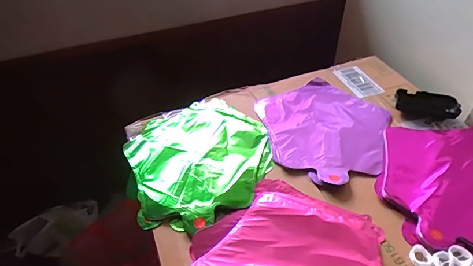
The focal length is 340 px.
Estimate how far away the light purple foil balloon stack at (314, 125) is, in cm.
59.9
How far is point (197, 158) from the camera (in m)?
0.551
